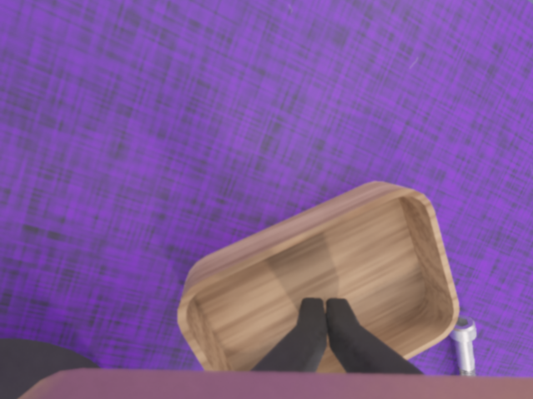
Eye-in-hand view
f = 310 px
Measured sideways from the fingers, the position of the tray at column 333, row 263 is 4 millimeters right.
To grasp the bolt, the jaws have to slide right.
The lateral shift required before the jaws line up with the spot at column 370, row 260 is 21 millimeters right.
In my own camera frame, to point at the bolt I have to go down.
To point right at the tray, the image-frame shift for the gripper is up.
